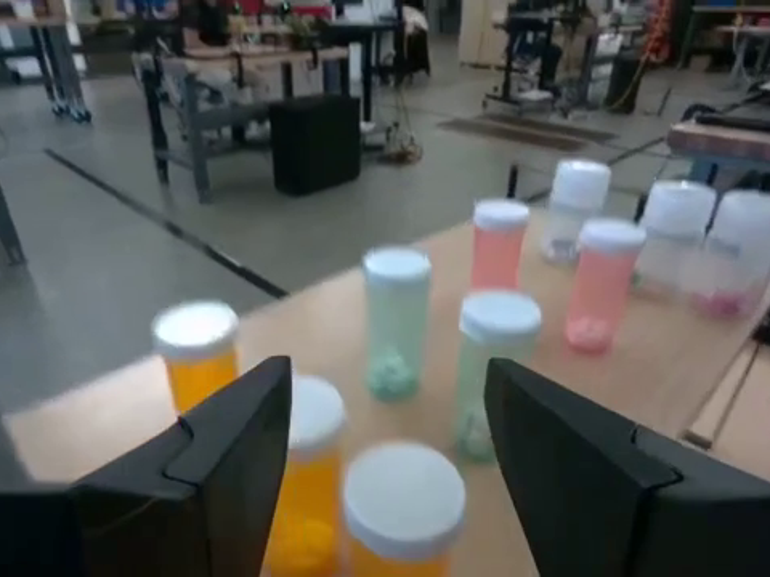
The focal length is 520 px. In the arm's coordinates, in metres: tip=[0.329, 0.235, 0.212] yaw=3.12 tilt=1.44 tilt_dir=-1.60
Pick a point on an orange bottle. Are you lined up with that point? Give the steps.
Orange bottle: pixel (400, 513)
Going straight down, the gripper lands at: (395, 462)
Gap right in the image ~ -0.001 m
Gap up in the image ~ -0.013 m
Image right, in the arm's axes = (cos(yaw), sin(yaw)) = (cos(3.12), sin(3.12)) = (-1.000, 0.022)
Image up, in the arm's axes = (-sin(yaw), cos(yaw)) = (-0.022, -1.000)
Move = gap right * image right + gap up * image up = -0.001 * (-1.000, 0.022) + (-0.013) * (-0.022, -1.000) = (0.001, 0.013) m
Goal = tip + move = (0.329, 0.235) + (0.001, 0.013) = (0.330, 0.248) m
Distance to move = sqrt(0.001**2 + 0.013**2) = 0.013 m
Lined up (within 0.02 m)? 0.013 < 0.02, so yes
